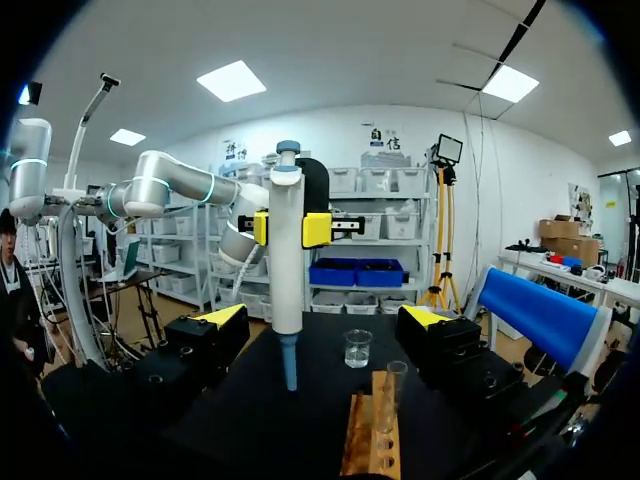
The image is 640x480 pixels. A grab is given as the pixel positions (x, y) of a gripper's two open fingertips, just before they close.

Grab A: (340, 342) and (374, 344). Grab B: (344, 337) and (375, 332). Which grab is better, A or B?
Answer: A

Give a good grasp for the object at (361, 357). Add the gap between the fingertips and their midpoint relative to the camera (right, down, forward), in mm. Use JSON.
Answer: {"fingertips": [[339, 344], [375, 346]], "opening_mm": 85, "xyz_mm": [79, 267, 449]}

